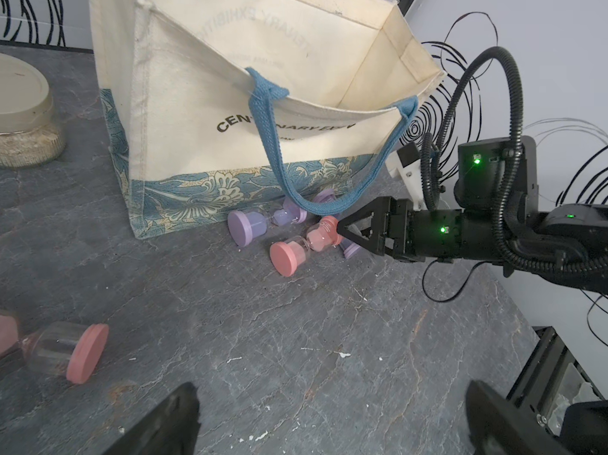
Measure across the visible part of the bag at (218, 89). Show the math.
True size ~ 37.4 cm
Edges: (103, 105), (434, 62)
Size in pixels = sqrt((434 - 103)**2 + (105 - 62)**2) = 334 px
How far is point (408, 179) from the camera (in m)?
0.38
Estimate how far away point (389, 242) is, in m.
0.36
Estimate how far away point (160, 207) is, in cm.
30.6
